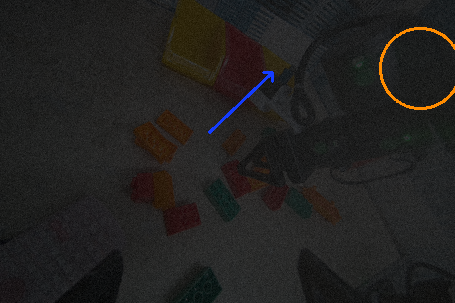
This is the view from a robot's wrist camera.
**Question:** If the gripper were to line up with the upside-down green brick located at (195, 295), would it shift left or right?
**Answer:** Left

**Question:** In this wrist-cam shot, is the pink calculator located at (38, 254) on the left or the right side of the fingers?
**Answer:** Left

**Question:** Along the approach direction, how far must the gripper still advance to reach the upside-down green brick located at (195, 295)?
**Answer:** 2.7 inches

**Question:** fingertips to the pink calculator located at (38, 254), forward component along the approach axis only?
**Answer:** 2.2 inches

